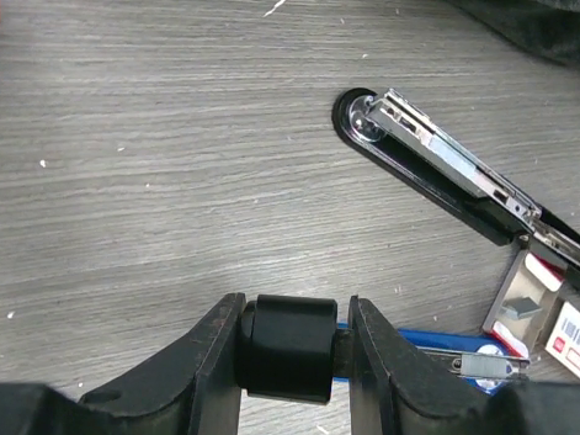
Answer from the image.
**Question:** Is the camera closer to pixel (478, 197) than to pixel (459, 401)? Yes or no?
**Answer:** no

**Question:** which is deeper pixel (461, 24) or pixel (299, 277)
**Answer:** pixel (461, 24)

**Question:** distance camera pixel (395, 324)
Answer in cm. No need to be exact.
**Answer:** 29

**Question:** Distance of pixel (468, 224) from camera < 20 centimeters? Yes or no?
**Answer:** no

**Question:** Depth of pixel (422, 26) from the viewer (cm)? No need to be exact.
**Answer:** 33

